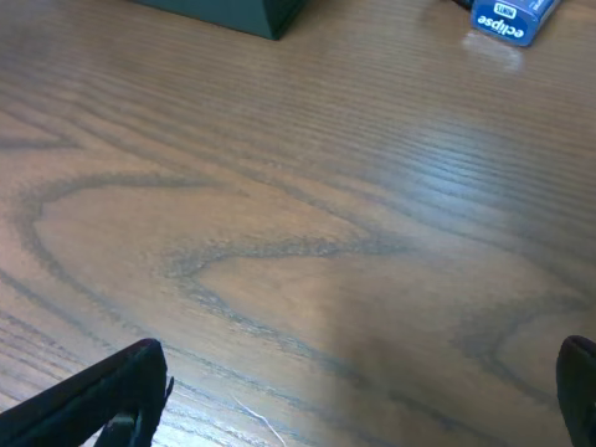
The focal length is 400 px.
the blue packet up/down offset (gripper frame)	8 cm up
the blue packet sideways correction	9 cm to the right
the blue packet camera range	23 cm
